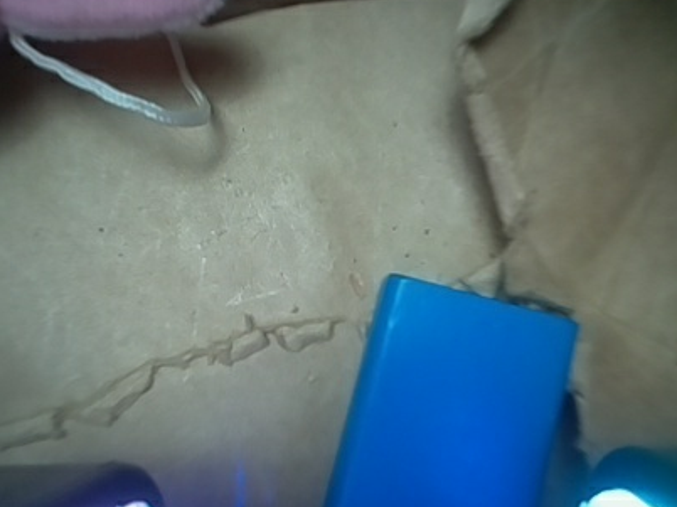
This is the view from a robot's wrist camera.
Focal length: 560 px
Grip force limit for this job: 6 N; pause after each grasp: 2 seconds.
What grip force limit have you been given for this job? My grip force limit for this job is 6 N.
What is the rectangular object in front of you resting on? A creased brown surface
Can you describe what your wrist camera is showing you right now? A smooth, bright blue rectangular block lies on a brown, cardboard-like surface with creases and a ragged torn line. At the top left is part of something pink and fuzzy with a white cord loop hanging from it. Dark, rounded shapes with bright highlights poke in at the two bottom corners.
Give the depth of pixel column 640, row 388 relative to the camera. Roughly 3.5 inches
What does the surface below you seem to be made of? Cardboard or brown paper
